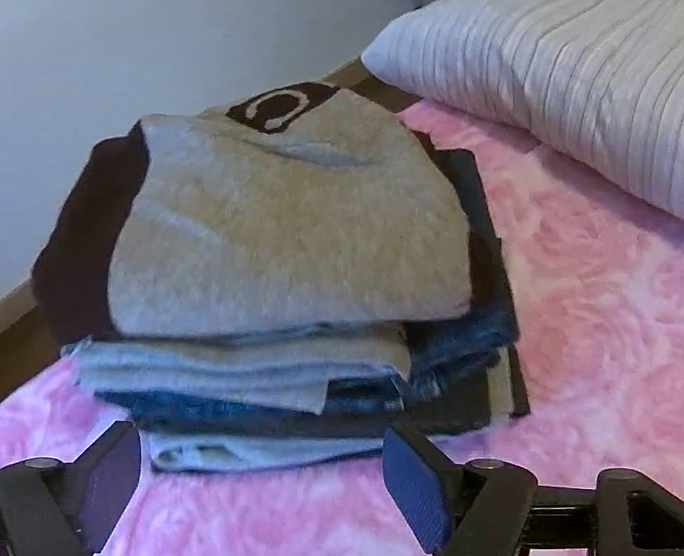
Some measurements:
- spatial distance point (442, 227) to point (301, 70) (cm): 144.6
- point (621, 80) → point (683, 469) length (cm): 39.2
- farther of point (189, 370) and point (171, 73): point (171, 73)
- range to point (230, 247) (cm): 38.6
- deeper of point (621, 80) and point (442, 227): point (621, 80)
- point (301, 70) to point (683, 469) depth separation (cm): 125.3
